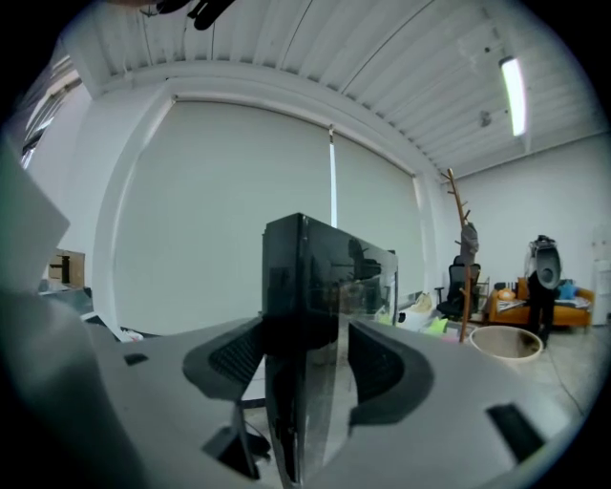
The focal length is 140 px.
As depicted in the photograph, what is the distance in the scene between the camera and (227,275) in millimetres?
911

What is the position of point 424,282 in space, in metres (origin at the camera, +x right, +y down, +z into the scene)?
(1.845, 0.552, 1.875)

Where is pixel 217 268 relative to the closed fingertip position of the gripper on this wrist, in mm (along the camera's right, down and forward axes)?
(-608, 94, 779)

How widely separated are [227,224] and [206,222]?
15.1 centimetres

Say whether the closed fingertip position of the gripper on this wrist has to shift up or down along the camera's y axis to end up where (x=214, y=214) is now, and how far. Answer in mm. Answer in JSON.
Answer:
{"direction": "up", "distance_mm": 284}

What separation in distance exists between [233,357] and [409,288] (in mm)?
2250

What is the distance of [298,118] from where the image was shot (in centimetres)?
123.2

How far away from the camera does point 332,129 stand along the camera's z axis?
4.487 ft

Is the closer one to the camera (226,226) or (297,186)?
(226,226)

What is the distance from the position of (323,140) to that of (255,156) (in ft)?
2.511

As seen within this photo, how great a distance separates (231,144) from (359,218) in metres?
1.360

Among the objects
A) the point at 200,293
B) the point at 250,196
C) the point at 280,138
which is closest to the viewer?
the point at 200,293

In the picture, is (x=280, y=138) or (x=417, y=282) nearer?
(x=280, y=138)

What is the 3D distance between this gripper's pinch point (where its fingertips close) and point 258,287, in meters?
0.976

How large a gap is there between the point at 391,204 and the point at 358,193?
59.5cm

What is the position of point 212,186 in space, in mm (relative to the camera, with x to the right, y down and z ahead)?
(-695, -444, 899)

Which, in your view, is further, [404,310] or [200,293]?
[404,310]

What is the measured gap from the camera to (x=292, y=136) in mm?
1189

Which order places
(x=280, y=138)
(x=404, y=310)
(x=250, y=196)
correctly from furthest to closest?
(x=404, y=310) > (x=280, y=138) > (x=250, y=196)

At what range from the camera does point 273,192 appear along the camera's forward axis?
3.547 ft

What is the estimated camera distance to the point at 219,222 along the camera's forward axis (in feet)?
2.986

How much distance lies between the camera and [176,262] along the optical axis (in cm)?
77.1

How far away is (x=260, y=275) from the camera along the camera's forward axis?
1.001 meters

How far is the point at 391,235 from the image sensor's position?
1.614m

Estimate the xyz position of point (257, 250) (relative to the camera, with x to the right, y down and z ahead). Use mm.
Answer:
(-361, 25, 1005)

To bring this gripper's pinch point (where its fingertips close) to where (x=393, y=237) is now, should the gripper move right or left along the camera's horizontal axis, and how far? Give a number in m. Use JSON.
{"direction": "right", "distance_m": 1.078}

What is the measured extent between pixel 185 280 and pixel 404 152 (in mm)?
2951
